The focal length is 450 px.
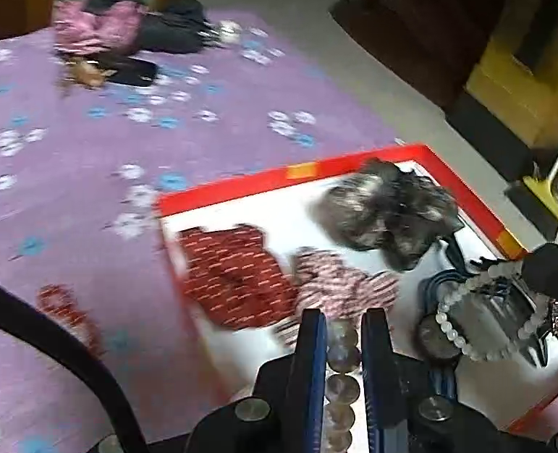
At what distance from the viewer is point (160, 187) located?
0.381m

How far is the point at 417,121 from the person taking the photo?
1967 mm

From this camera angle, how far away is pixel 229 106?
0.485 m

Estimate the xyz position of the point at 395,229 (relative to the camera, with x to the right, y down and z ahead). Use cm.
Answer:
(8.6, 0.2, 32.2)

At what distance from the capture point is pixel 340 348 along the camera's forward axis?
124mm

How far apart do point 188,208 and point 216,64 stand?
0.280 m

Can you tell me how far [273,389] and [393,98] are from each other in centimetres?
218.2

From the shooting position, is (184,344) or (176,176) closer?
(184,344)

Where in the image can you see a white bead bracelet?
(465, 310)

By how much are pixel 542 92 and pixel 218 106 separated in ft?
5.179

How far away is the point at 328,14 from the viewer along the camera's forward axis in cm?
280.4

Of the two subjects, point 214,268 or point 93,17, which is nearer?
point 214,268

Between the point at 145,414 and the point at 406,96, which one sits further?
the point at 406,96

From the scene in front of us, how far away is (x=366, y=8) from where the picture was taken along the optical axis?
8.739 ft

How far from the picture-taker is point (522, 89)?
158.9 centimetres

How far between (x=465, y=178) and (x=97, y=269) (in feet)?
5.523

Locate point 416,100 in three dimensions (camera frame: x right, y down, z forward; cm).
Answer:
(68.3, -63.4, 210.3)

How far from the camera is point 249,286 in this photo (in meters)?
0.281
